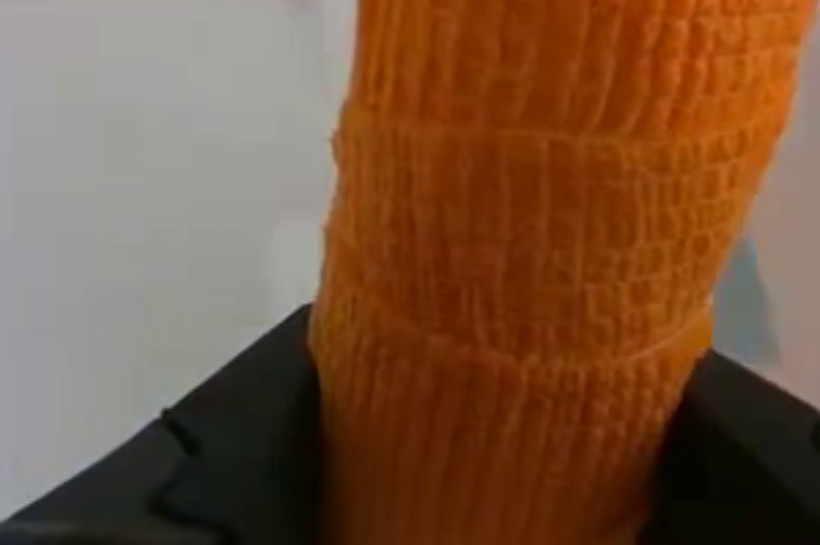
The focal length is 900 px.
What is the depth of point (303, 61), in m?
0.313
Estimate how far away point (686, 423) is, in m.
0.081
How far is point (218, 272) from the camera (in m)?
0.283
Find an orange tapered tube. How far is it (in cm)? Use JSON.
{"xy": [549, 149], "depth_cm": 7.0}
